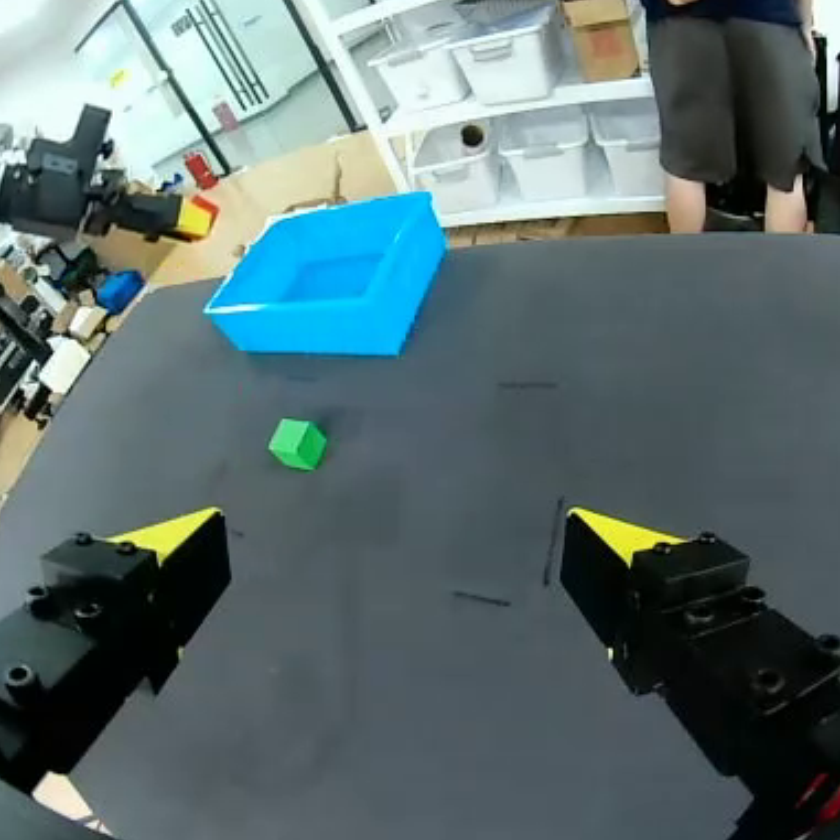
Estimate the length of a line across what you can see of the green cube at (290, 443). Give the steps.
Physical size ≈ 4.5 cm
Edge pixels: (269, 441), (324, 448)
Size in the image = √((324 - 269)² + (448 - 441)²) = 55 px
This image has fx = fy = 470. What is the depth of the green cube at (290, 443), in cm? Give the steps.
Distance from the camera = focal length · physical size / size in the image = 470 · 4.5 / 55 = 38.5 cm
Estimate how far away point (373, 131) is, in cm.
148.3
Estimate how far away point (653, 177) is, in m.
1.265
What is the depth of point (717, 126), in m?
0.752
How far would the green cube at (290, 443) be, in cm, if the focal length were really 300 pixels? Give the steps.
Distance from the camera = focal length · physical size / size in the image = 300 · 4.5 / 55 = 24.5 cm
